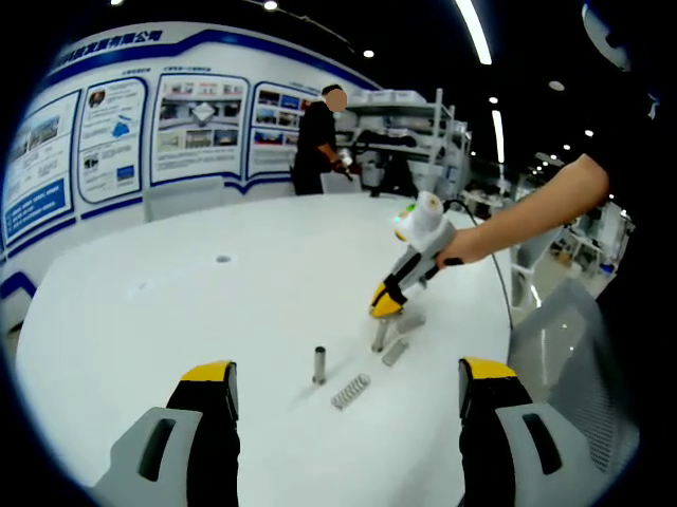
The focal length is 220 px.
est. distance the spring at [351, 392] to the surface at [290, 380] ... 74 millimeters
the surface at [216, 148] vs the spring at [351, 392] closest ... The spring at [351, 392]
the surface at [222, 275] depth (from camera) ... 428 millimeters
